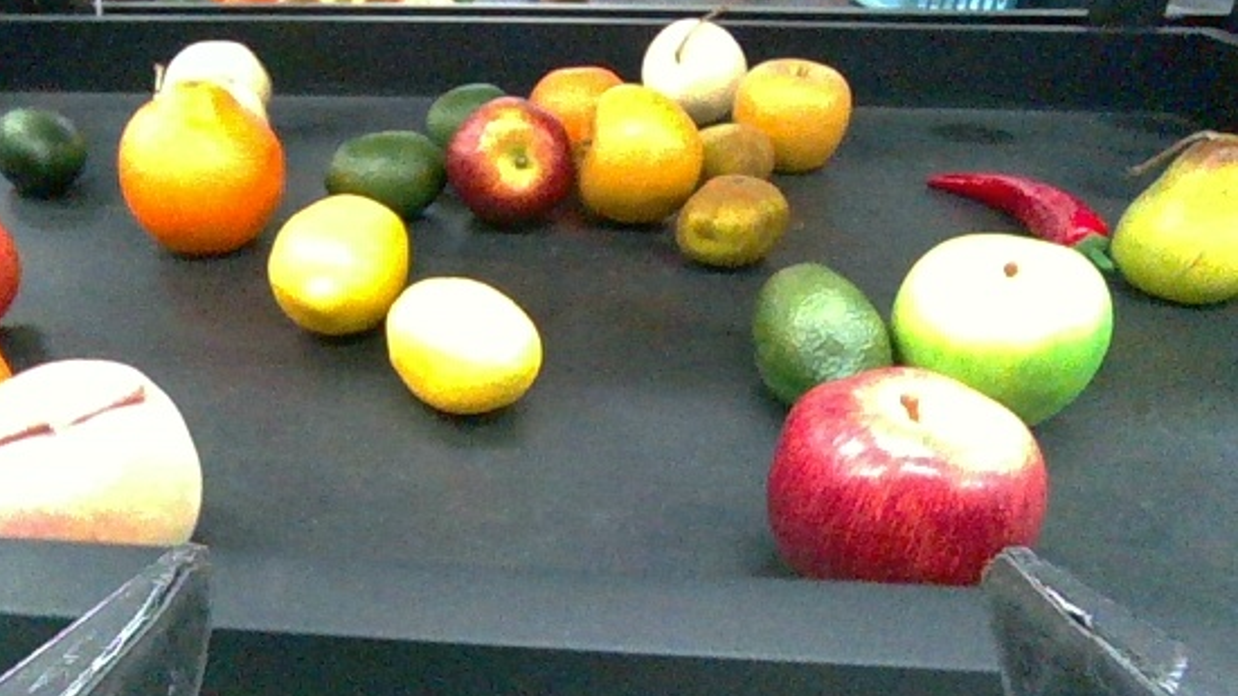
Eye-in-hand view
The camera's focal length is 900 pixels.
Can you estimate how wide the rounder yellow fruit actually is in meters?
0.071 m
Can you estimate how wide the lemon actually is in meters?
0.070 m
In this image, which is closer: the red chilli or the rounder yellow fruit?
The rounder yellow fruit
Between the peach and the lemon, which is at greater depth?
The lemon
